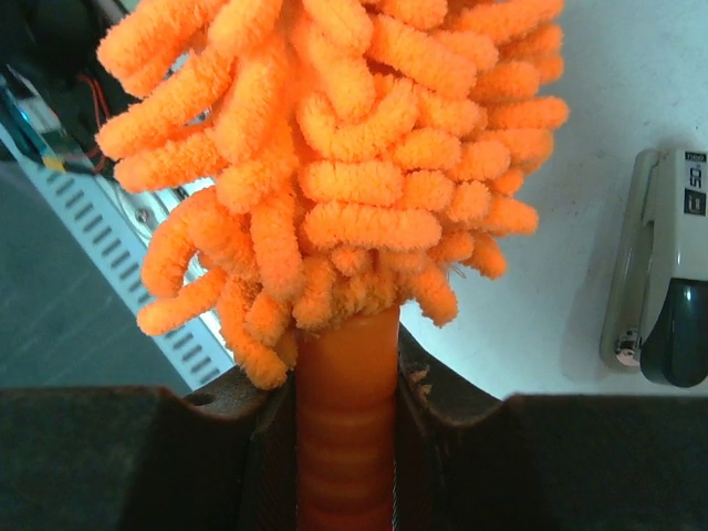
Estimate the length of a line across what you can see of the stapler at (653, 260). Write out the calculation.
Real size ~ 15.1 cm
Opposite edges: (653, 151), (653, 381)
Size in pixels = 381 - 151 = 230 px
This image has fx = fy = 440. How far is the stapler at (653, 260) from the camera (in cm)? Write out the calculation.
Distance = focal length * real size / size in pixels = 440 * 15.1 / 230 = 28.9 cm
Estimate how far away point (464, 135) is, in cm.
8.4
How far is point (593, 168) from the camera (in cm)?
30.0
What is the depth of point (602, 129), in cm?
29.8
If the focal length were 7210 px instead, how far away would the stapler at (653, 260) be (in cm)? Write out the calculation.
Distance = focal length * real size / size in pixels = 7210 * 15.1 / 230 = 473.4 cm
